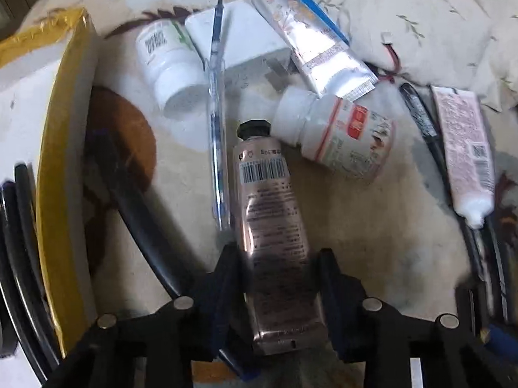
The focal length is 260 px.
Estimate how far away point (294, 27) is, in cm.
13.4
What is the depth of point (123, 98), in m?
0.134
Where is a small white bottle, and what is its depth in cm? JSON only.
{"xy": [336, 133], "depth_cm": 11.1}
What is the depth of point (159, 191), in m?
0.123
